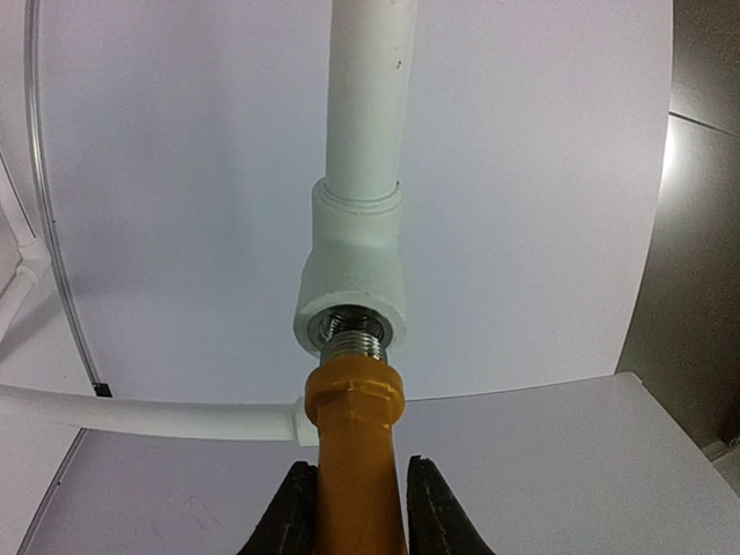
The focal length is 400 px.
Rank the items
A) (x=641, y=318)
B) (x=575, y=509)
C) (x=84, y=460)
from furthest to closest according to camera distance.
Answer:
(x=641, y=318) > (x=84, y=460) > (x=575, y=509)

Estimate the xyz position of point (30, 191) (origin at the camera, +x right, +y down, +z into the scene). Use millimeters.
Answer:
(-408, -108, 366)

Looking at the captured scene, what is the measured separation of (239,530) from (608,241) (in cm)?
65.9

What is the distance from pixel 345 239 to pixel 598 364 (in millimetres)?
695

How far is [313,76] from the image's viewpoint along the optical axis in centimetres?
42.2

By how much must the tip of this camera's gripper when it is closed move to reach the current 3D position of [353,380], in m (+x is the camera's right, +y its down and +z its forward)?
(-0.004, -0.025, 0.004)

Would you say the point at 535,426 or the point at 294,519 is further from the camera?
the point at 535,426

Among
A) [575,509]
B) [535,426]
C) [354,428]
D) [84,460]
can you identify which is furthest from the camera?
[535,426]

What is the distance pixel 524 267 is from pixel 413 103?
0.916 ft

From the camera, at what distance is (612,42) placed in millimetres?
422

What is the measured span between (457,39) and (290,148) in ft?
0.803

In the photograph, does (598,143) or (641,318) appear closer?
(598,143)

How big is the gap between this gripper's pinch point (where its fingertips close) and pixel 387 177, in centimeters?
9.3

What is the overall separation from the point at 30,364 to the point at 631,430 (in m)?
0.875

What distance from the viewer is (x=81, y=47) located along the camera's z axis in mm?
364

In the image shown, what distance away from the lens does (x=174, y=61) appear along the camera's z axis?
395 mm

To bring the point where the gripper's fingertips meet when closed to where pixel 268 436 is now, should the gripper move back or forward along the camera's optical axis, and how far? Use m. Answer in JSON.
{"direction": "forward", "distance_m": 0.150}

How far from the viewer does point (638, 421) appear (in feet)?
1.743

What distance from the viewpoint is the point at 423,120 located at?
0.454 metres

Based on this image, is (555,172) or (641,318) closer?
(555,172)

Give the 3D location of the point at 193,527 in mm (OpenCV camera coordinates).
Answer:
(-202, 300, 386)

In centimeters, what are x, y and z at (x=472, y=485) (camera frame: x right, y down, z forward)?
(14.6, 27.2, 46.5)

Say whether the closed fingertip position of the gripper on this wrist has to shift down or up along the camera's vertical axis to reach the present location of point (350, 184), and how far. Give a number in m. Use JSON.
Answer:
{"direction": "up", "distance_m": 0.082}

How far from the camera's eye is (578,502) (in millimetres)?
415

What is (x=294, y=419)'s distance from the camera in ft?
0.803

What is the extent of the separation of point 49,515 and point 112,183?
44.7 centimetres

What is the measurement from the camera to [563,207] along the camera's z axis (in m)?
0.514
